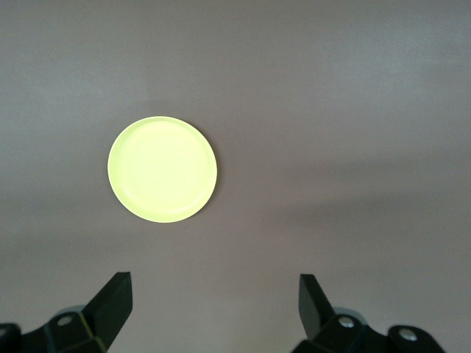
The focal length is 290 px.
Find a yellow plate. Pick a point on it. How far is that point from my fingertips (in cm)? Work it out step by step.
Where the fingertips would meet: pixel (218, 281), depth: about 16.4 cm
Yellow plate: pixel (163, 168), depth: about 50.0 cm
Ahead = object depth - fingertip depth = 50.0 - 16.4 = 33.6 cm
Right of the fingertips: about -12.0 cm
Down from the fingertips: about -7.5 cm
Distance = sqrt(ahead^2 + right^2 + down^2) = sqrt(33.6^2 + (-12.0)^2 + (-7.5)^2) = 36.5 cm
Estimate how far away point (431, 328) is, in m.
0.587
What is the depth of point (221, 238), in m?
0.534
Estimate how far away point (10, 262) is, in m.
0.532
